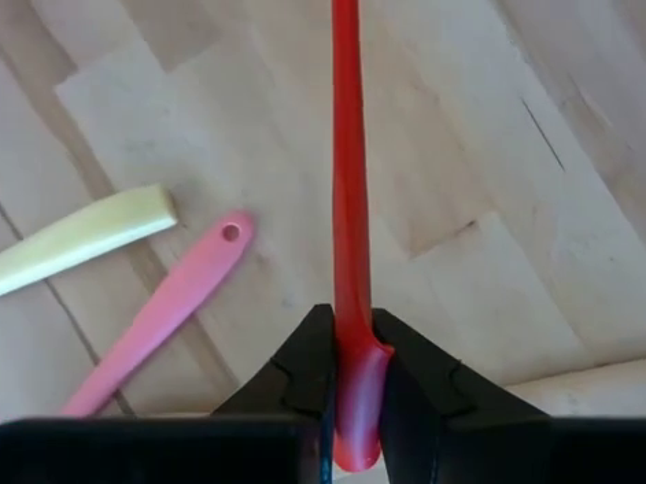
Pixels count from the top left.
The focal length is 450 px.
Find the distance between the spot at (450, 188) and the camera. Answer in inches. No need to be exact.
7
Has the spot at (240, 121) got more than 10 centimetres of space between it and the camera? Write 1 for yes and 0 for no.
1
